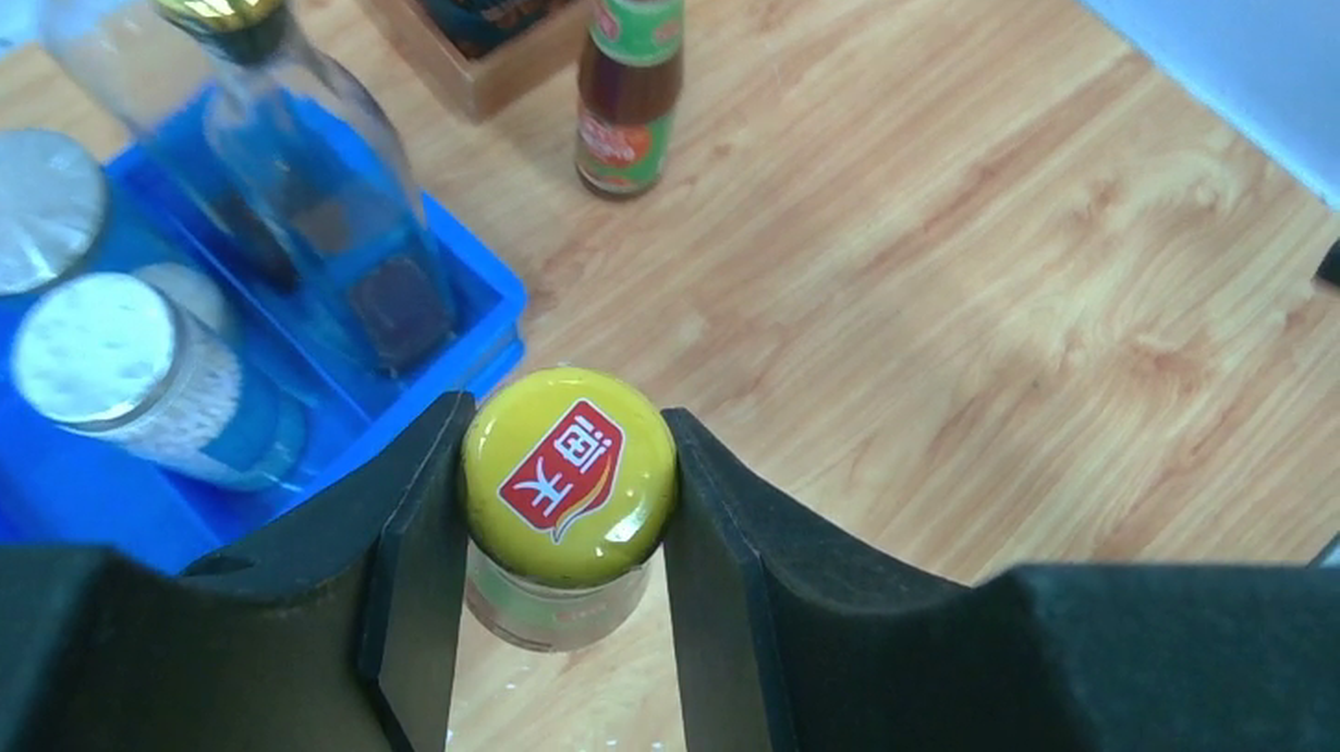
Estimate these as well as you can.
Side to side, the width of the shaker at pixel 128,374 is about 5.5 centimeters.
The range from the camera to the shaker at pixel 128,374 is 27.4 centimeters.
